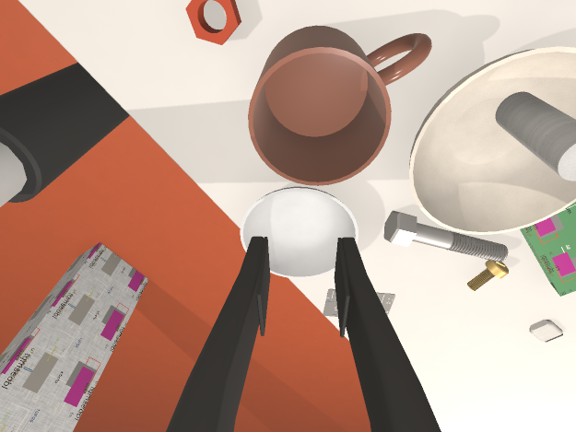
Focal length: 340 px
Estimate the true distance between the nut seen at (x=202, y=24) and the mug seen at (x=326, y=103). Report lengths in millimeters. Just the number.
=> 111
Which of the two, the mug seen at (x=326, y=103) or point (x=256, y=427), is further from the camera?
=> point (x=256, y=427)
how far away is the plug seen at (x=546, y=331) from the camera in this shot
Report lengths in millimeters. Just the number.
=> 439
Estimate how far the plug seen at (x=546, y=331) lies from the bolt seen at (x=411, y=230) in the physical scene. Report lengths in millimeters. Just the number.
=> 284
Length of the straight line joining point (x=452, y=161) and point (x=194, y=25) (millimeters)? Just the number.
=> 242
